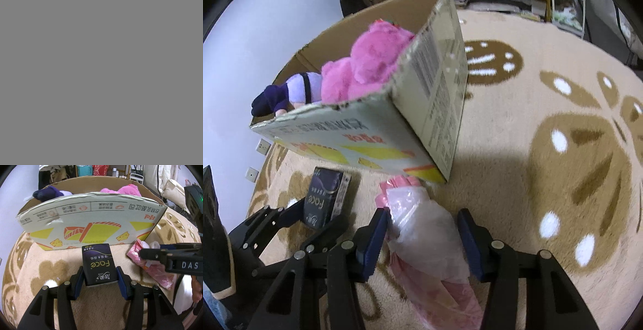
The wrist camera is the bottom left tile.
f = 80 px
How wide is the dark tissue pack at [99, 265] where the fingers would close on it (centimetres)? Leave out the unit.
4.5
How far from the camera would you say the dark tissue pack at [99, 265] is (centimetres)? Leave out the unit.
10.9
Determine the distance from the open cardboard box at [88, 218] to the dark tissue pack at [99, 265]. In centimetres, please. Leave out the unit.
6.5
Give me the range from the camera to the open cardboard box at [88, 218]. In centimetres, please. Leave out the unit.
9.6
